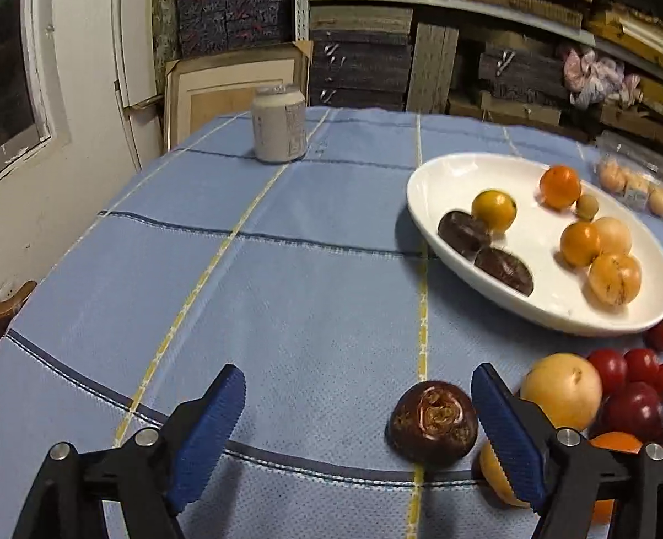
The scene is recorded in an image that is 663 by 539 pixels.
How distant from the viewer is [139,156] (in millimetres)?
1249

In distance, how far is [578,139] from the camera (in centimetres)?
107.4

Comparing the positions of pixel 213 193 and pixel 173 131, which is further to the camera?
pixel 173 131

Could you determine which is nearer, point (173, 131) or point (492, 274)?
point (492, 274)

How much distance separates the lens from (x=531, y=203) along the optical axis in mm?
310

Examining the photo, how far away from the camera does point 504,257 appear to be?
194 mm

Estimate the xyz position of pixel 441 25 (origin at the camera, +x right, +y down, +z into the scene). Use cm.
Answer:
(40.5, -96.3, 102.6)

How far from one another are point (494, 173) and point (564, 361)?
0.255 metres

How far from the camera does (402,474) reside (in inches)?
5.33

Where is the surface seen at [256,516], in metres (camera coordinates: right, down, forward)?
(-0.036, 0.110, 0.121)

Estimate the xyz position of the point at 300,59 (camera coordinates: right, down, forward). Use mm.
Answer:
(-131, -786, 1098)

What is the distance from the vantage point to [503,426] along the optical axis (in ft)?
0.262

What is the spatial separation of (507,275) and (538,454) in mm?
144

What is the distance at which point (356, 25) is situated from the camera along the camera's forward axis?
1054 millimetres

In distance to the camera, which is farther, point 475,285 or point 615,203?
point 615,203

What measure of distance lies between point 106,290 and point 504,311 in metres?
0.296

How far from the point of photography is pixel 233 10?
1.096 m

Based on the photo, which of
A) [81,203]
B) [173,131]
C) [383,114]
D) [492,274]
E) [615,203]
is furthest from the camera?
[173,131]

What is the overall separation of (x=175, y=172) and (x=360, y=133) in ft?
0.870

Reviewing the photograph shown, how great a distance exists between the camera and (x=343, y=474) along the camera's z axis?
137 millimetres

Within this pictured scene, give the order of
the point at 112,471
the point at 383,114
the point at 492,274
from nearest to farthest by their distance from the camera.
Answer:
the point at 112,471, the point at 492,274, the point at 383,114

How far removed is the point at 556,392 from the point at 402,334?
3.85 inches

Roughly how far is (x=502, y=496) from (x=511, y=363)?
0.087 metres
